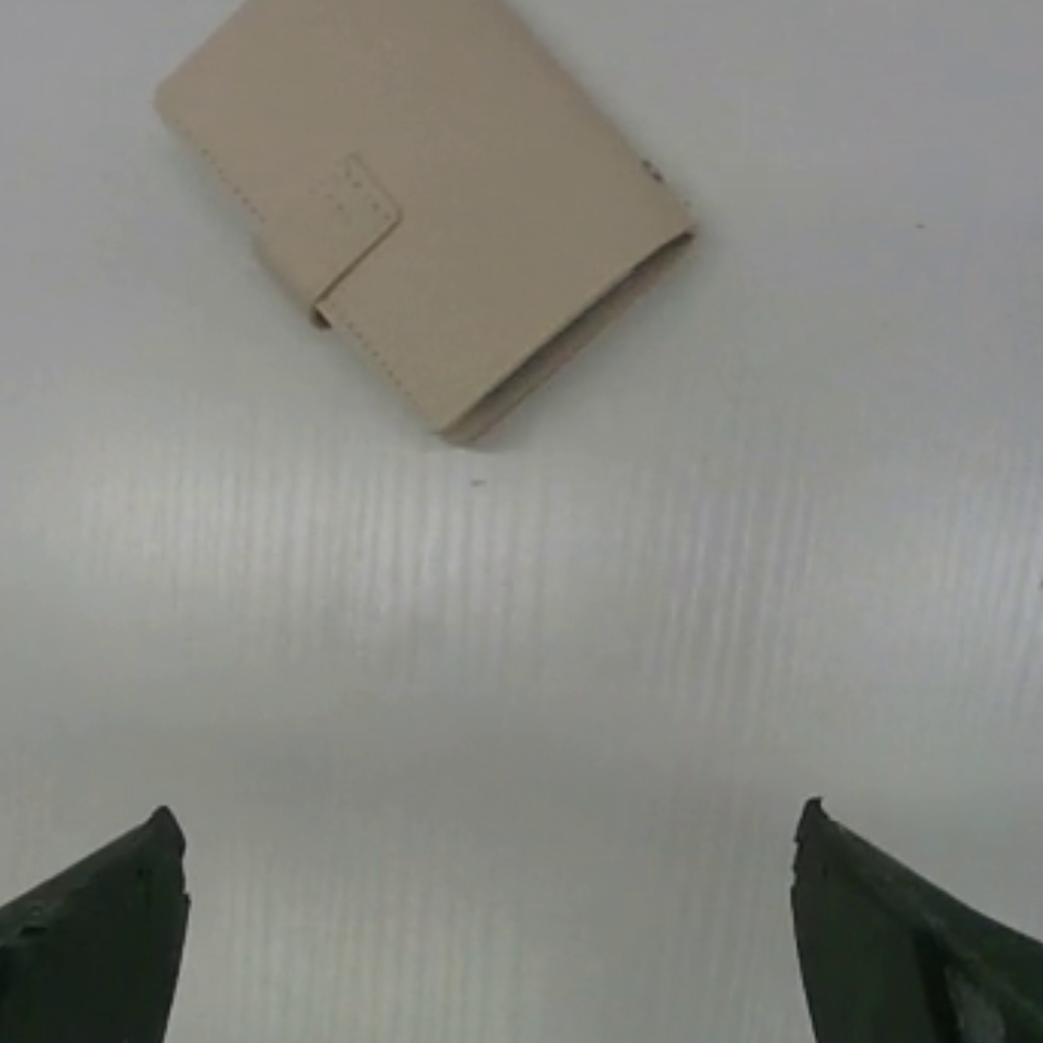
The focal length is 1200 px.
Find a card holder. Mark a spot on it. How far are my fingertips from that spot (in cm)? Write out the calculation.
Where the fingertips would meet: pixel (485, 848), depth ≈ 14.9 cm
Card holder: pixel (442, 196), depth ≈ 26.5 cm
Ahead = object depth - fingertip depth = 26.5 - 14.9 = 11.6 cm
Right of the fingertips ≈ -1.4 cm
Down from the fingertips ≈ -13.0 cm
Straight-line distance = sqrt(ahead^2 + right^2 + down^2) = sqrt(11.6^2 + (-1.4)^2 + (-13.0)^2) = 17.5 cm
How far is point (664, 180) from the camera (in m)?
0.277
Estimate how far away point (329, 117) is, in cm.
26.9
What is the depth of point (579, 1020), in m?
0.292
